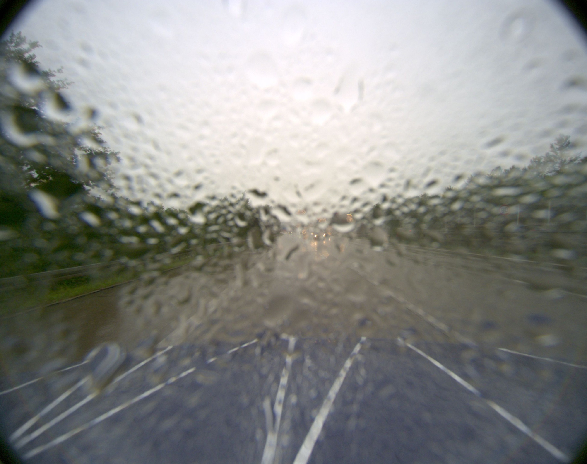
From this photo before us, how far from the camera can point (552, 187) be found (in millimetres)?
30589

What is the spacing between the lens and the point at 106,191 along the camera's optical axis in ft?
29.3

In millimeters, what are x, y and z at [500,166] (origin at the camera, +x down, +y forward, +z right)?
(-23047, 70389, 70298)

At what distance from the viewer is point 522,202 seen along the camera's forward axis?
32753 millimetres

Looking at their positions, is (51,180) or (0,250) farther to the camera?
(51,180)

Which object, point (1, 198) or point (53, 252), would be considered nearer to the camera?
point (1, 198)

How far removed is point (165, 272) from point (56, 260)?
471 cm

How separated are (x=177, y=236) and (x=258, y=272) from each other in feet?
150

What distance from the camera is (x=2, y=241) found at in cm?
714

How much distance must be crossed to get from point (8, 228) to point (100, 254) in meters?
29.6

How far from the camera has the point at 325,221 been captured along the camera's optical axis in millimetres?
77931

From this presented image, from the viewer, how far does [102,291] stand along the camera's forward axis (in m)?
5.92

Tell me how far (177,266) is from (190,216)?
60.7m

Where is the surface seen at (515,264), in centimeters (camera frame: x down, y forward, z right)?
(148, 1012, 1083)

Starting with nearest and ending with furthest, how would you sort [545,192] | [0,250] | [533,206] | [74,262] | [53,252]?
[0,250]
[53,252]
[74,262]
[533,206]
[545,192]

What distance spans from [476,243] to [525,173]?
2226 inches

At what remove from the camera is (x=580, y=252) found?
7.95m

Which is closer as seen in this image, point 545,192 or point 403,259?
point 403,259

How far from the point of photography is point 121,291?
6378 millimetres

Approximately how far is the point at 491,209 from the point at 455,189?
43.8ft

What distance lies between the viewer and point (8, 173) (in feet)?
24.6

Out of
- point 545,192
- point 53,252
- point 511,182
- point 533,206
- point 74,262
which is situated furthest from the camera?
point 511,182

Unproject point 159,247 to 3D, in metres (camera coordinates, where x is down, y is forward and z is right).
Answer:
(2.75, 42.00, -27.44)
